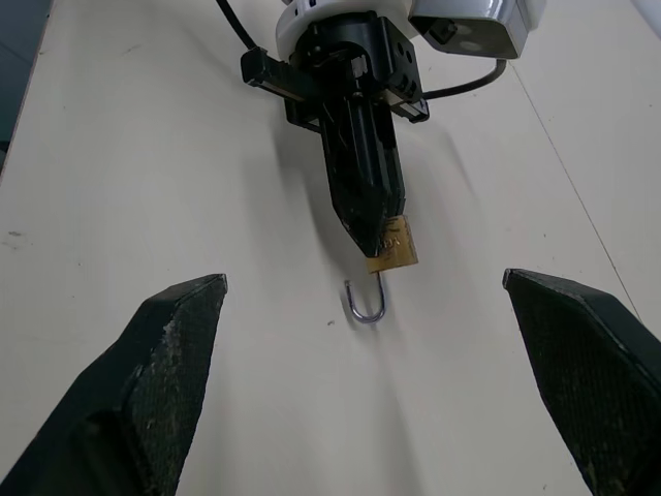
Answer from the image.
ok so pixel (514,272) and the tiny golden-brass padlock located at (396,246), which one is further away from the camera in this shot It's the tiny golden-brass padlock located at (396,246).
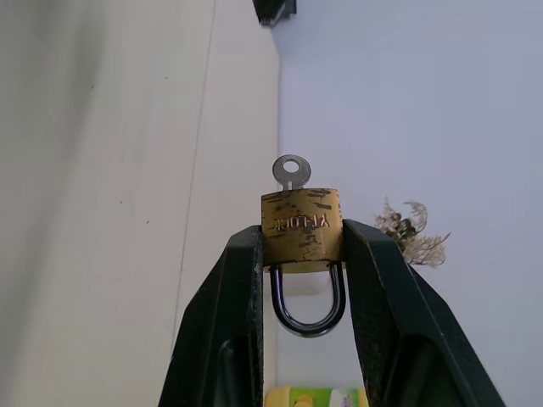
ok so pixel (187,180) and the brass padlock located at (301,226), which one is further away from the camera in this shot It's pixel (187,180).
